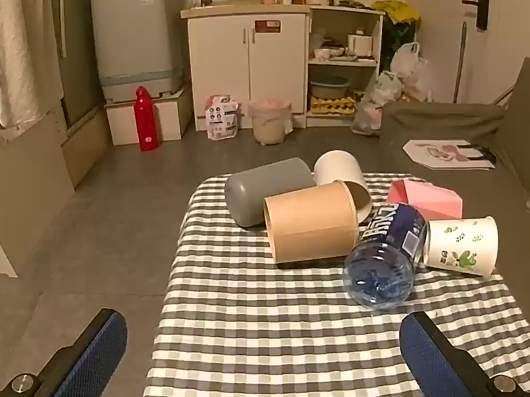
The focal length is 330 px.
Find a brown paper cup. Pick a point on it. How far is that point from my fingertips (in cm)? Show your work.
Where the fingertips would meet: pixel (261, 304), depth: about 13.1 cm
Brown paper cup: pixel (312, 222), depth: about 32.9 cm
Ahead = object depth - fingertip depth = 32.9 - 13.1 = 19.8 cm
Right of the fingertips: about 5.0 cm
Down from the fingertips: about -3.0 cm
Distance = sqrt(ahead^2 + right^2 + down^2) = sqrt(19.8^2 + 5.0^2 + (-3.0)^2) = 20.6 cm
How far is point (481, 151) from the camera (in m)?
1.082
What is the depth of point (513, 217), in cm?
76.0
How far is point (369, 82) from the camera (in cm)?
206.5
